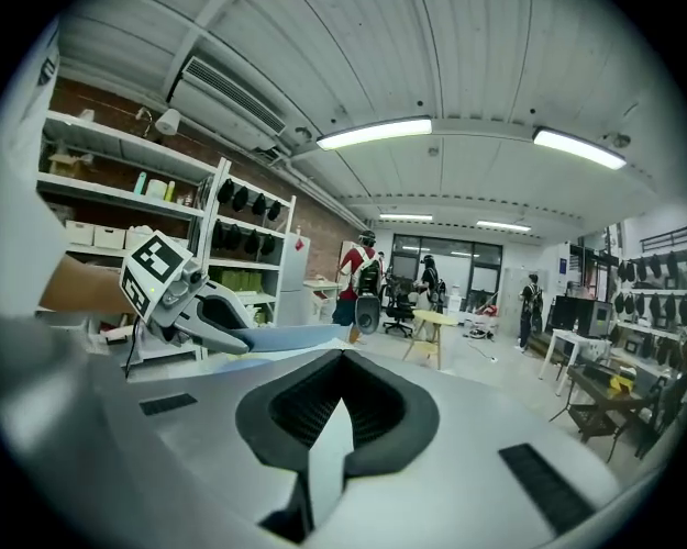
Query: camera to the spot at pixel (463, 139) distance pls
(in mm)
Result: 1429
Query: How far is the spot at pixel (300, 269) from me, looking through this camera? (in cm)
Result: 256.6
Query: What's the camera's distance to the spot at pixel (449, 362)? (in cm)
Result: 215.8
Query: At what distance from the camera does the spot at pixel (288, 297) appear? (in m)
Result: 2.445
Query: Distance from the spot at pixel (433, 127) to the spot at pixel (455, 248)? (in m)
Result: 4.203
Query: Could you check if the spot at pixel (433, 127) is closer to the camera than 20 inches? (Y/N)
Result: N
